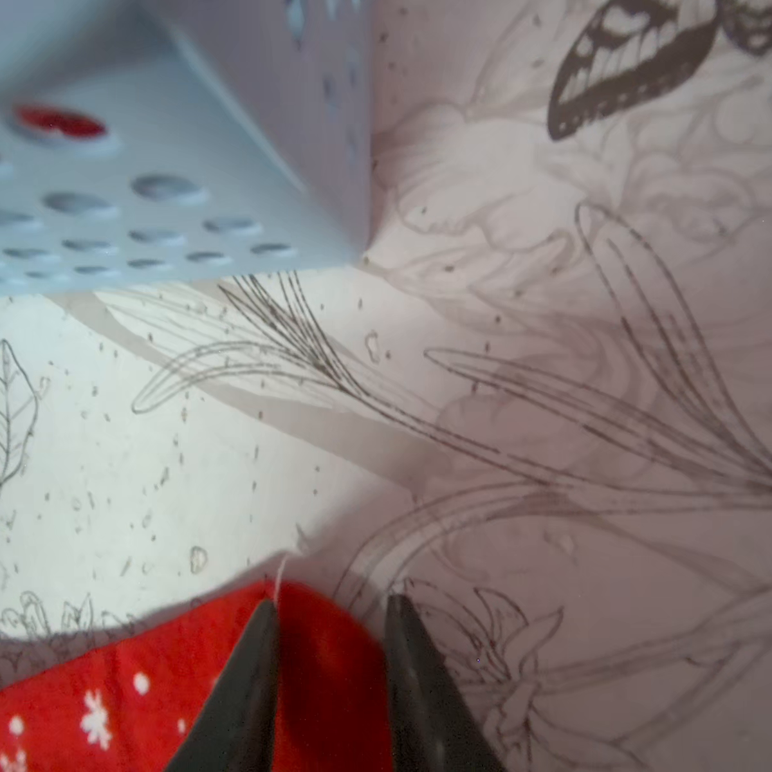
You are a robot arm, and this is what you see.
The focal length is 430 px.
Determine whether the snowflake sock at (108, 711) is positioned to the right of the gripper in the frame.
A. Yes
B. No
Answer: B. No
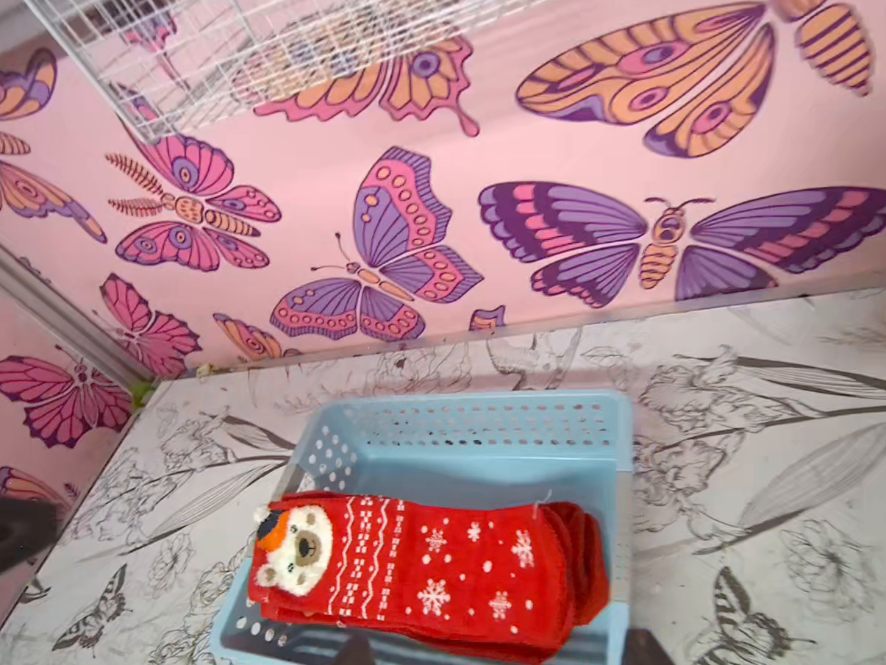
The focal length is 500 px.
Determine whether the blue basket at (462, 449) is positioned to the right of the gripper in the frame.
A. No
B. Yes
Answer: A. No
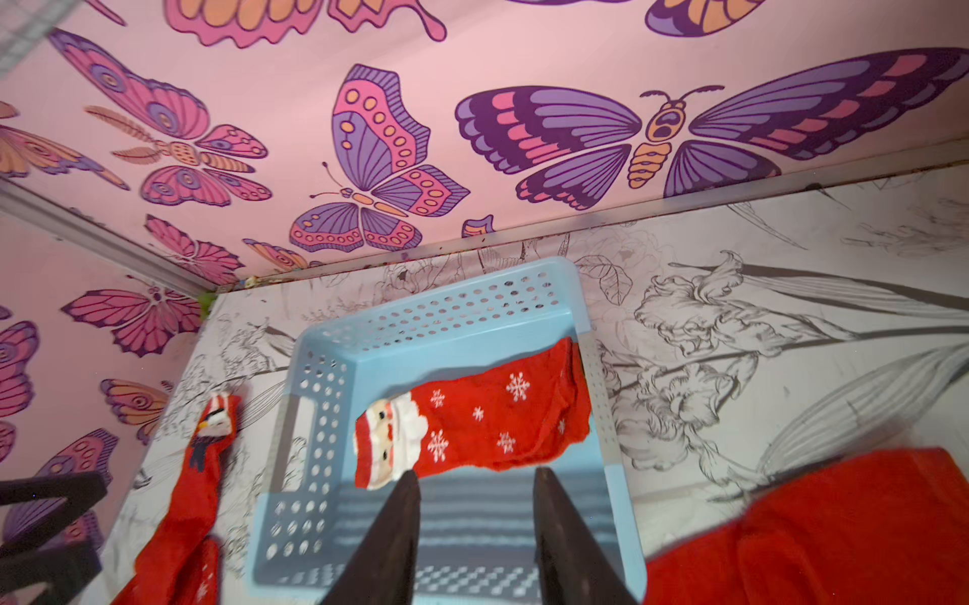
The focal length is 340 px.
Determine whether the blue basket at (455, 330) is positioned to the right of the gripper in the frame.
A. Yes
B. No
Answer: B. No
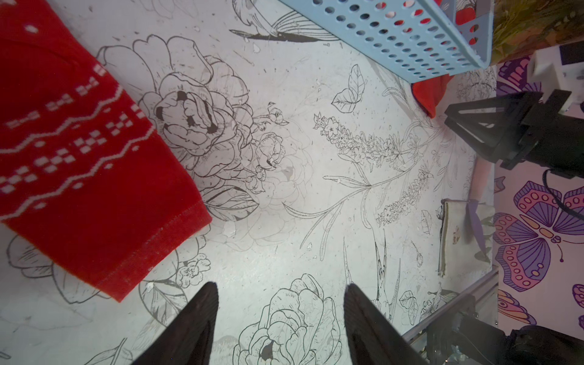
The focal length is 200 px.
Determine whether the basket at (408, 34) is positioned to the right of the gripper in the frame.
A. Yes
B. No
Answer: A. Yes
